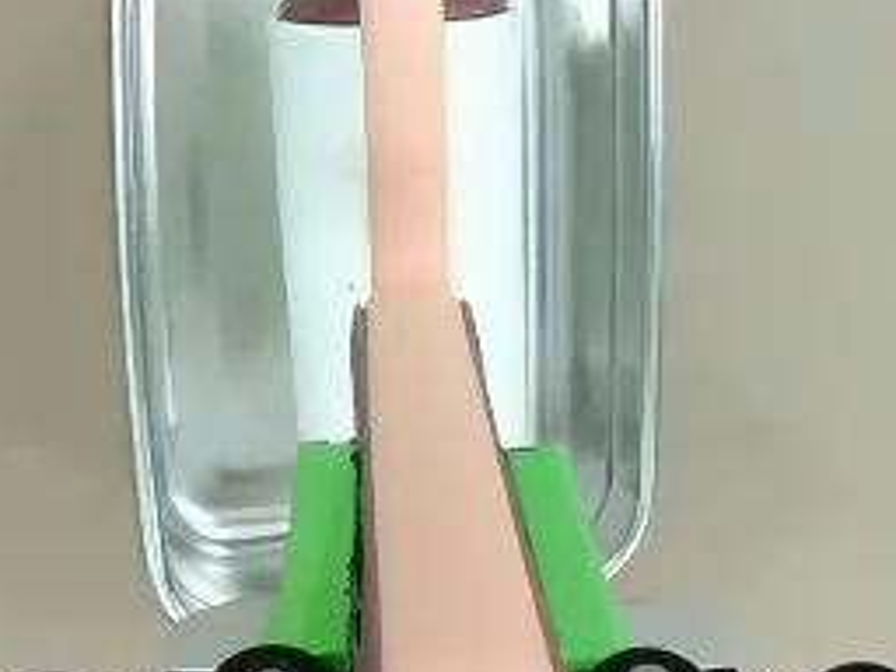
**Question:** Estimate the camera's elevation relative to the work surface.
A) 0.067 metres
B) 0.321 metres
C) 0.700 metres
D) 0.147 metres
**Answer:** B

